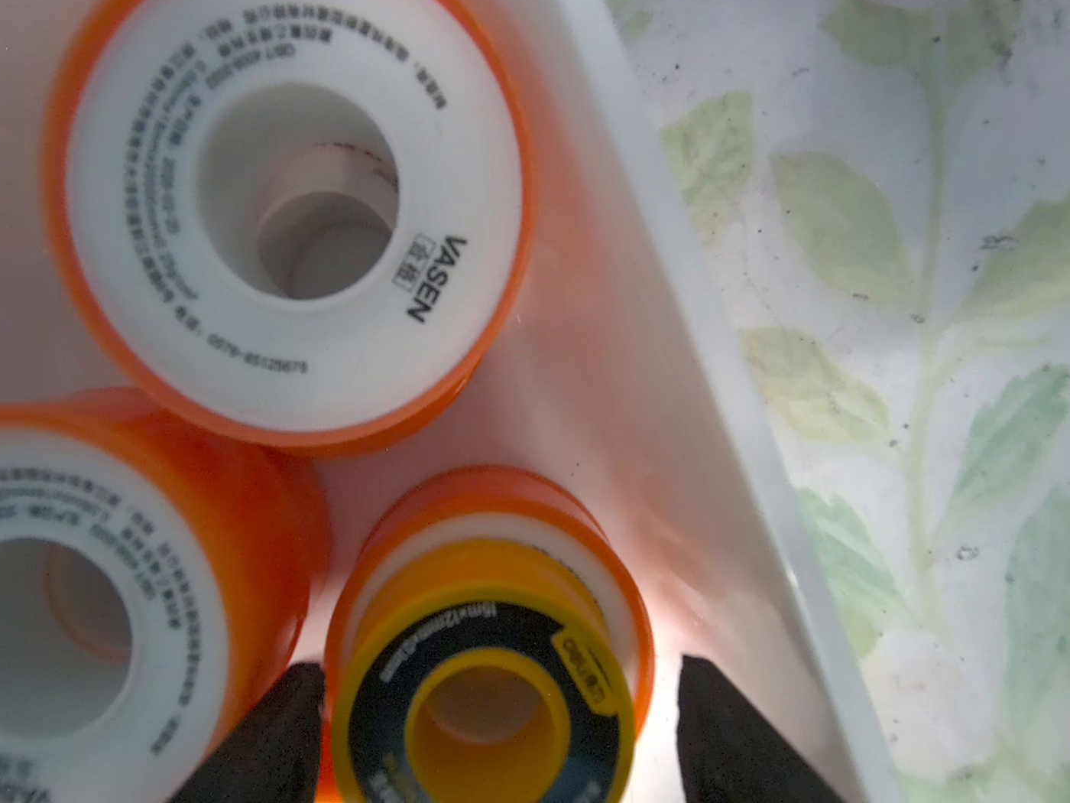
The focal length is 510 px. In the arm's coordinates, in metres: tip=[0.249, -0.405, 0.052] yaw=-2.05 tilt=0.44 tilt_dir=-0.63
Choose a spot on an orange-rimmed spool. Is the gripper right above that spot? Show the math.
Orange-rimmed spool: at (322, 52)
Where the gripper would land: (487, 580)
Gap right in the picture ≈ -0.026 m
Gap up in the picture ≈ 0.093 m
Picture right, in the arm's axes = (cos(yaw), sin(yaw)) = (cos(-2.05), sin(-2.05)) = (-0.461, -0.887)
Picture up, in the arm's axes = (-sin(yaw), cos(yaw)) = (0.887, -0.461)
Move = gap right × picture right + gap up × picture up = -0.026 × (-0.461, -0.887) + 0.093 × (0.887, -0.461) = (0.094, -0.020) m
New position = tip + move = (0.249, -0.405) + (0.094, -0.020) = (0.343, -0.425) m
Length of the move = √(0.094² + (-0.020)²) = 0.096 m
Lined up (within 0.02 m)? 0.096 ≥ 0.02, so no
